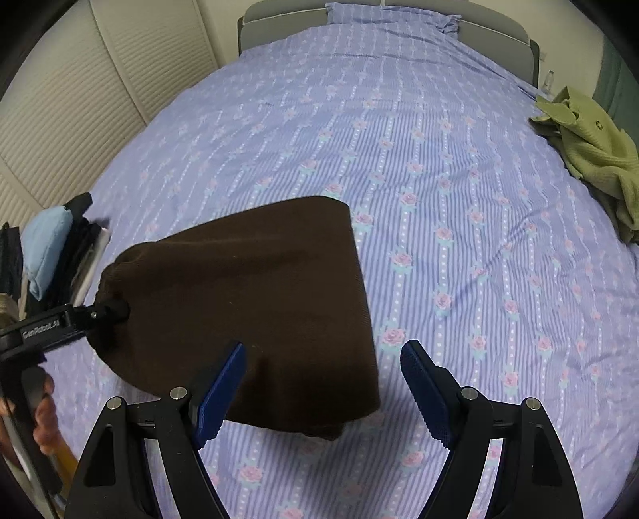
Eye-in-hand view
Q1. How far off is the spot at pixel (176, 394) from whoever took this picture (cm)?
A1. 6.8cm

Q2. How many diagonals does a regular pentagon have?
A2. Five diagonals

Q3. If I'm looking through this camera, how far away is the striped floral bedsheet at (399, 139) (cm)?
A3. 33.5cm

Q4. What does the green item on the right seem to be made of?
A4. Soft fabric, perhaps fleece

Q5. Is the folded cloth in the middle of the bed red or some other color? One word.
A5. Brown

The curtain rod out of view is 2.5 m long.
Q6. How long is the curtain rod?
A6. The curtain rod is 2.5 m long.

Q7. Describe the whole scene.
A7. A bed with a striped floral sheet has a dark folded cloth lying on it, with a green cloth at the right edge and a pile of folded items at the left. Black gripper jaws with blue tips reach in from the bottom, and part of a hand shows at the lower left.

